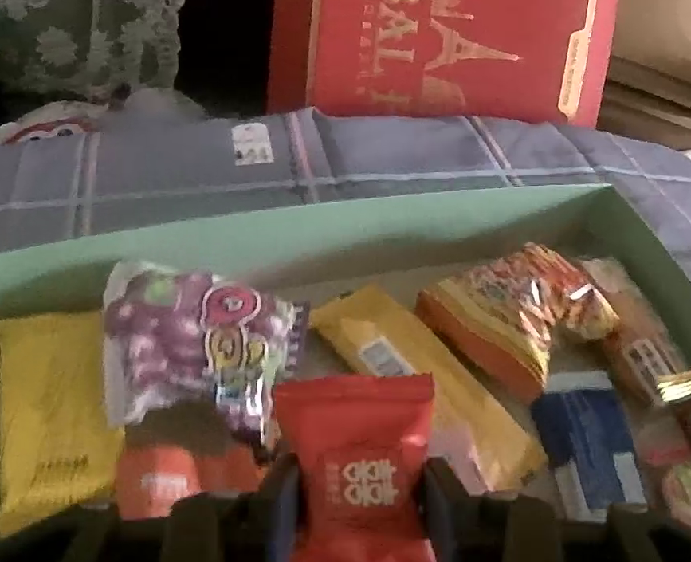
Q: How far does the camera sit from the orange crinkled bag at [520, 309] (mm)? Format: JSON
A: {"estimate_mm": 279}
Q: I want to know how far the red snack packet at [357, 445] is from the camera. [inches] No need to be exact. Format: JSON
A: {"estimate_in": 6}
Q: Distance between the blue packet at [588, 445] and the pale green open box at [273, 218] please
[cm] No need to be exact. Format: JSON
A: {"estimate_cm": 19}
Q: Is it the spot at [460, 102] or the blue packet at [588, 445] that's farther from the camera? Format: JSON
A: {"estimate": "spot at [460, 102]"}
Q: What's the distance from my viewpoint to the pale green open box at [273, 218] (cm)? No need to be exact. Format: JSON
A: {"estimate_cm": 29}
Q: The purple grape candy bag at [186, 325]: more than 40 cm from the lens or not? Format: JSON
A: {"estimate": false}
